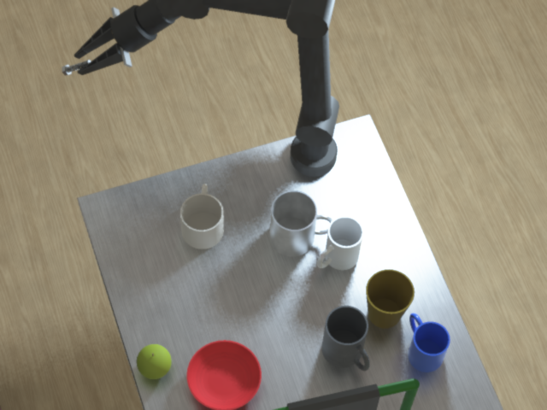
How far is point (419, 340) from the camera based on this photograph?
242.3 centimetres

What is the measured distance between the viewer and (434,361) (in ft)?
7.720

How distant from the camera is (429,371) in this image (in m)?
2.394

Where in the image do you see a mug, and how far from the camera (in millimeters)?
[294,218], 2543 millimeters

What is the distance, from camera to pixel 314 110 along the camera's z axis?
241.2 cm

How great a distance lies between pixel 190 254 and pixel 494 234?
3.721ft

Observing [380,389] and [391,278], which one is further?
[391,278]

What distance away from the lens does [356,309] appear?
7.653 feet

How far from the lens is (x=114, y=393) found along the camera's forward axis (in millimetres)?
3117

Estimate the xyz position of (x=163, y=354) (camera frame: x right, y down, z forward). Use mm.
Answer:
(-202, 276, 2342)

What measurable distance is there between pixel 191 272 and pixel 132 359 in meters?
0.209

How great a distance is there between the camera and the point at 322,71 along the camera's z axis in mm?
2307

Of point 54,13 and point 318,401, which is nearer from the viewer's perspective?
point 318,401

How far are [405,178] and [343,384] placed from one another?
1.146m

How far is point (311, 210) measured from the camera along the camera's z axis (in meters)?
2.477

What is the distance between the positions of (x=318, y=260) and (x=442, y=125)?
3.912 ft

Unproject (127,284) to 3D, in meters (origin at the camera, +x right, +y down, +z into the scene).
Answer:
(-0.283, 0.154, 2.469)
